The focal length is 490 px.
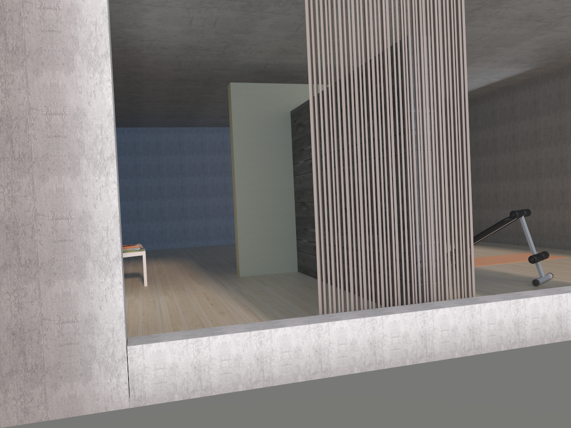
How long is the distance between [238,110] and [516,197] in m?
5.22

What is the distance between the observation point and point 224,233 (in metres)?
11.7

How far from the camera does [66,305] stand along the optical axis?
2381mm

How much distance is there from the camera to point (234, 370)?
262cm

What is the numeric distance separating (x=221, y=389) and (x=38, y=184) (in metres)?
1.37

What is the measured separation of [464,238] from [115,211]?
218 centimetres

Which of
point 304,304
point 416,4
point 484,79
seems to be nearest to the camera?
point 416,4

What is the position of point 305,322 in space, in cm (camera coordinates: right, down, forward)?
(11, 61, 277)

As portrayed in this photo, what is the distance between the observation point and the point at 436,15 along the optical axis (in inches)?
125

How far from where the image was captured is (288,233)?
6604mm

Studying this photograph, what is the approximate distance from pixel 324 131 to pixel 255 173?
139 cm

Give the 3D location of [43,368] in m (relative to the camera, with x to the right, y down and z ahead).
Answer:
(-1.15, 0.73, 2.35)

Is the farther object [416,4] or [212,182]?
[212,182]

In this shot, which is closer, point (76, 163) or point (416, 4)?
point (76, 163)

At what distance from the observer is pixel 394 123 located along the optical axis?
3947 mm

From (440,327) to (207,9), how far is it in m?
3.47

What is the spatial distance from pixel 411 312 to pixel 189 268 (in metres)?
5.13

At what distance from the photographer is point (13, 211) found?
2.31 m

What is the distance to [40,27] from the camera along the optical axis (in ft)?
7.67

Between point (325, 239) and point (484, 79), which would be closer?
point (325, 239)

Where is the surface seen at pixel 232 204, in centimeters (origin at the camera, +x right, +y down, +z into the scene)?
(-125, -22, 1170)

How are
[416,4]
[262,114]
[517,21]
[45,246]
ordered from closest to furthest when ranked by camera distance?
[45,246]
[416,4]
[517,21]
[262,114]

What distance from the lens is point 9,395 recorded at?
7.60ft
